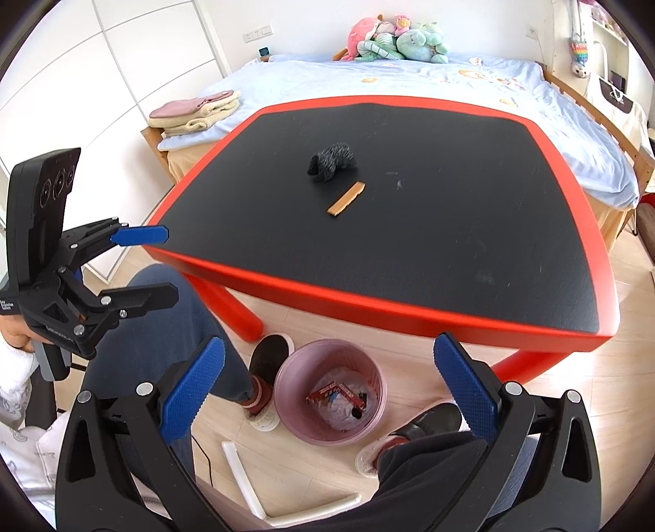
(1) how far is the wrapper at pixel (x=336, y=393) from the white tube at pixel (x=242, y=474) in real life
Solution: Around 365mm
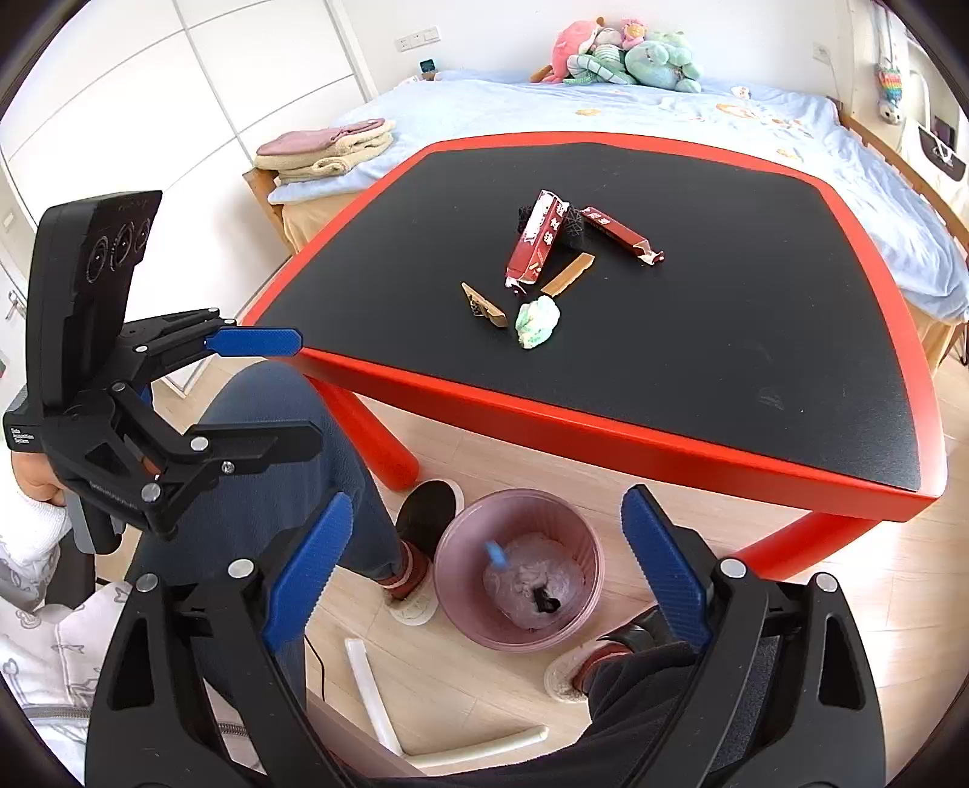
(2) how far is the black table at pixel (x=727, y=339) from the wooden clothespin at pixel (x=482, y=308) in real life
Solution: Around 177mm
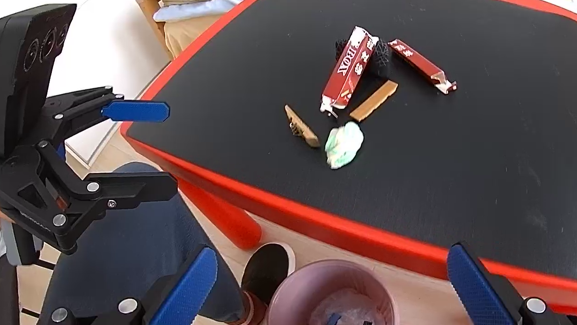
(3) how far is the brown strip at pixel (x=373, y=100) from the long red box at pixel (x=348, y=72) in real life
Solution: Around 35mm
